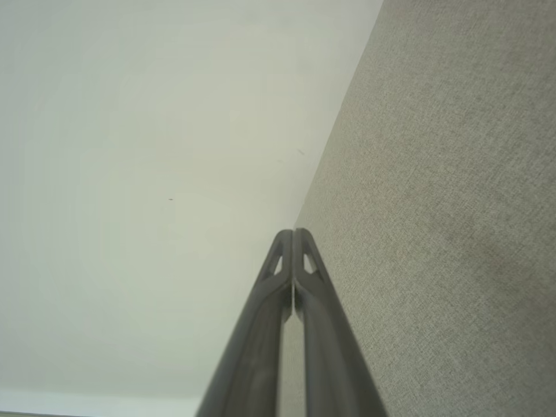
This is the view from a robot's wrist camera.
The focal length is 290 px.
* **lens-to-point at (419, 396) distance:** 5.7in
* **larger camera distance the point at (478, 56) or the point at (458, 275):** the point at (478, 56)
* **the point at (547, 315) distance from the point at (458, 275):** 1.8in
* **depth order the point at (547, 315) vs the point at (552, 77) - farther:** the point at (552, 77)
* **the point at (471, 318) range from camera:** 5.2in
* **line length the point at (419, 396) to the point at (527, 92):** 6.9in
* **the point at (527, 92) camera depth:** 5.4in
